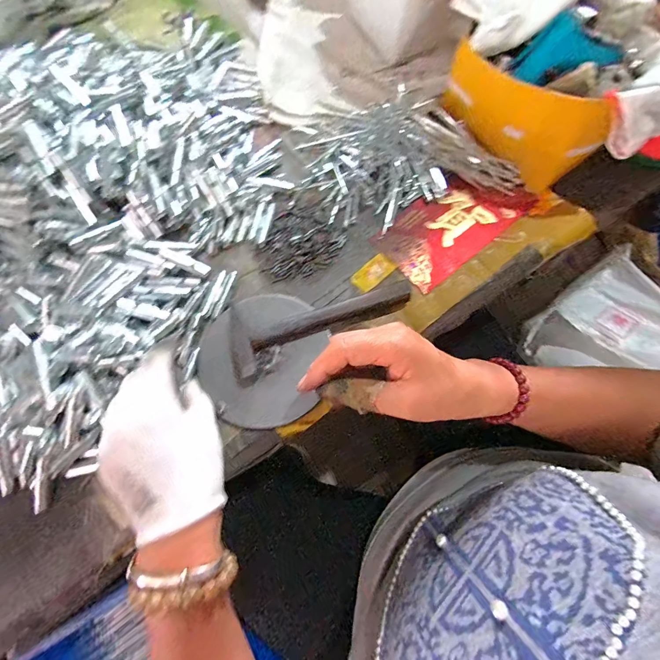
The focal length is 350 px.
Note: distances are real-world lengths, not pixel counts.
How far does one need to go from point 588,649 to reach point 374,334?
20.6 cm

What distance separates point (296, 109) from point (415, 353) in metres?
0.348

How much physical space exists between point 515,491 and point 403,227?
266 millimetres

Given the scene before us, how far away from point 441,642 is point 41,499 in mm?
335

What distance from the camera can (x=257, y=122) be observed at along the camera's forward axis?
0.423m

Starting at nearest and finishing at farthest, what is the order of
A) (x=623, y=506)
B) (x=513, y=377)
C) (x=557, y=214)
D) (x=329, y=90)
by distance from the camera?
(x=623, y=506) → (x=513, y=377) → (x=557, y=214) → (x=329, y=90)

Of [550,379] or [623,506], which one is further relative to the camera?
[550,379]

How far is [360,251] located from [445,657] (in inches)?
13.00

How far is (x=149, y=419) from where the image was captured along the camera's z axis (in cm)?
25.2

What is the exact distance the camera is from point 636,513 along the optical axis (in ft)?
0.705

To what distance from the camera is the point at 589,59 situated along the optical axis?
30.0cm

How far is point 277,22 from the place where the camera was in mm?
466

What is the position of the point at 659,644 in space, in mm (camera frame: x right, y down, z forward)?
(153, 146, 161)

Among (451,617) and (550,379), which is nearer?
(451,617)

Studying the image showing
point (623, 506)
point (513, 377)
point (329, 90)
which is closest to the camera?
point (623, 506)

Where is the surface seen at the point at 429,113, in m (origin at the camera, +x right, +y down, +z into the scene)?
(0.113, -0.246, 0.394)

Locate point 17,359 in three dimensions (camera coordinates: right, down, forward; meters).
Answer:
(-0.291, 0.028, 0.322)

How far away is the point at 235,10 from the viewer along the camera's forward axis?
0.476 metres

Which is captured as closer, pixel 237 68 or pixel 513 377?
pixel 513 377

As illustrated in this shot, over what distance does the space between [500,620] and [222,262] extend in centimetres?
37.0

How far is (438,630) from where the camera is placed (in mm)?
236

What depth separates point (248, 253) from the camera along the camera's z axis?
0.375m

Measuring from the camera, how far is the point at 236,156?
39.0 centimetres
